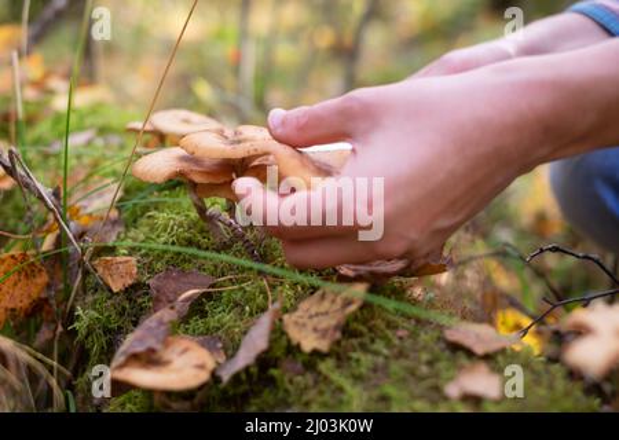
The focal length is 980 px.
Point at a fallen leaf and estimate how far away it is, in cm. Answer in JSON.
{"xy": [394, 268], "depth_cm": 45.7}
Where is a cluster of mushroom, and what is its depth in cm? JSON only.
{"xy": [224, 154], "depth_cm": 45.2}
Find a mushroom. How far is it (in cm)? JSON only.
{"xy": [255, 149], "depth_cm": 44.9}
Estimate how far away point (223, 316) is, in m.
0.46
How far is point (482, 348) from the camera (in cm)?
42.5
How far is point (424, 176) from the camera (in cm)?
42.7
